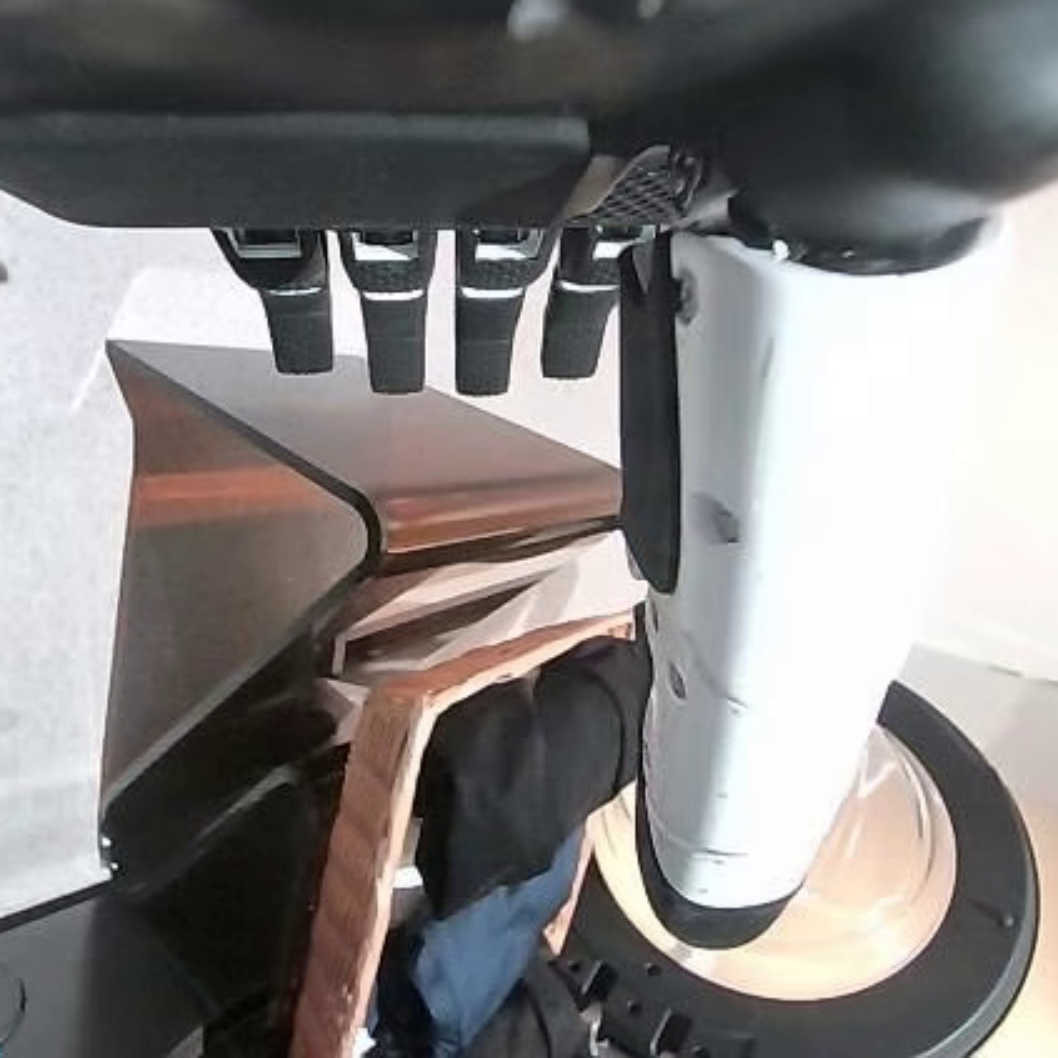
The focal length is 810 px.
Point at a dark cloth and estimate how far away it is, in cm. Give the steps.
Location: (523, 759)
Endpoints: (494, 689), (566, 837)
Size in pixels = √((566 - 494)² + (837 - 689)²) = 165 px
Actual size ≈ 8.6 cm
Depth = focal length × actual size / size in pixels = 810 × 8.6 / 165 = 42.2 cm
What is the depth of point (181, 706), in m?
0.601
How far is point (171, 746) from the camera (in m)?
0.603
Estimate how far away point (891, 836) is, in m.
0.684
